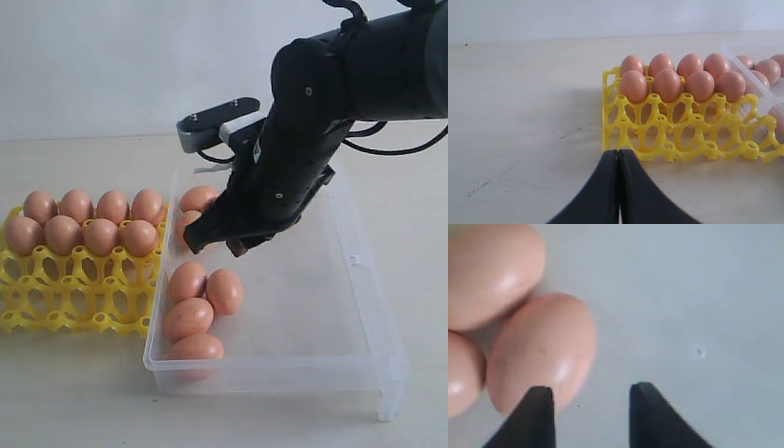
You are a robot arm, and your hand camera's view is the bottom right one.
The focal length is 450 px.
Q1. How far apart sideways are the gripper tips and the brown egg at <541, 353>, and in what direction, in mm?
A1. 18 millimeters left

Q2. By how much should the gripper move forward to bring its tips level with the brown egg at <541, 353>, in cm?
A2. 5.4 centimeters

